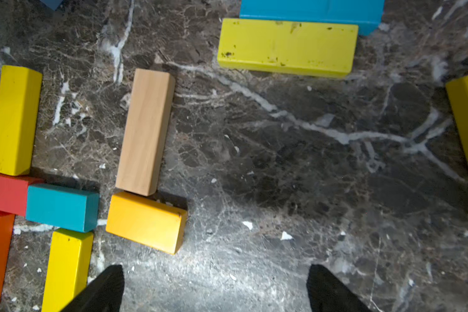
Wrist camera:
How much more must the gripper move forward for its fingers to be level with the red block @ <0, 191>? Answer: 92 millimetres
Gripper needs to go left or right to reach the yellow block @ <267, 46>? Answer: right
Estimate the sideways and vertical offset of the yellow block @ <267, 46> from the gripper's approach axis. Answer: 37 millimetres right, 84 millimetres up
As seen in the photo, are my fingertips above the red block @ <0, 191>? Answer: no
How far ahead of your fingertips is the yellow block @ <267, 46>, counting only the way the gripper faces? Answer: 102 millimetres
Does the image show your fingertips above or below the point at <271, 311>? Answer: above
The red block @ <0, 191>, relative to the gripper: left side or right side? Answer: left
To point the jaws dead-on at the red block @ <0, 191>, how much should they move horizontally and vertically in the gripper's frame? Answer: 192 millimetres left, 26 millimetres down
